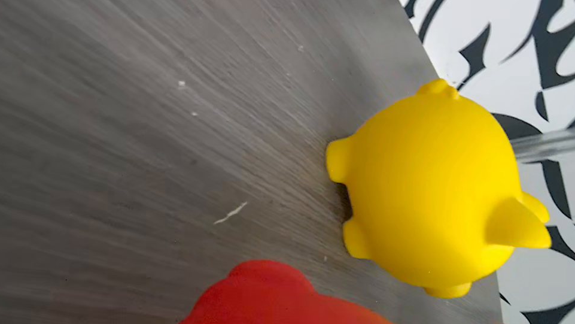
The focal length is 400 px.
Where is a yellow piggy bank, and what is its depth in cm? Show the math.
Pixel: (446, 213)
Edges: (346, 247), (512, 151)
Span in the image = sqrt((512 - 346)^2 + (247 - 151)^2) = 192 px
True span ≈ 10.9 cm
Distance = focal length * true span / span in the image = 400 * 10.9 / 192 = 22.7 cm
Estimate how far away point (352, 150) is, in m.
0.25
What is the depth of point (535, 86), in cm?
67.0
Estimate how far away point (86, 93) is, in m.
0.13
